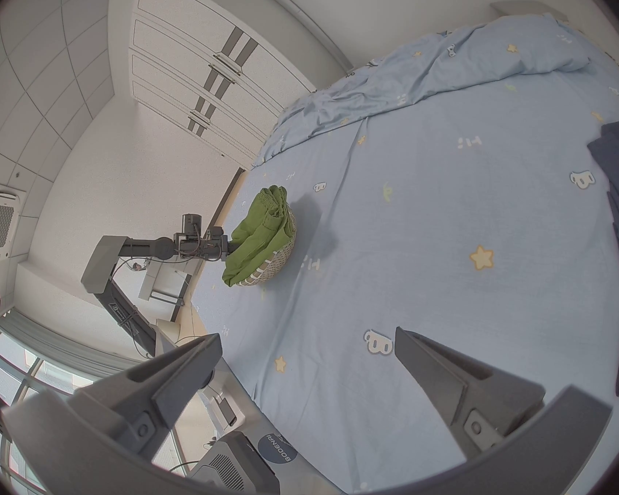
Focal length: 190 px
1. From the camera, how far is point (378, 184)? Use millimeters.
Roughly 400 mm.
2. Let me know the depth of point (321, 150). Use millimeters.
Roughly 648 mm.
3. For this image, determine the depth of point (281, 214). Use millimeters.
Roughly 446 mm.
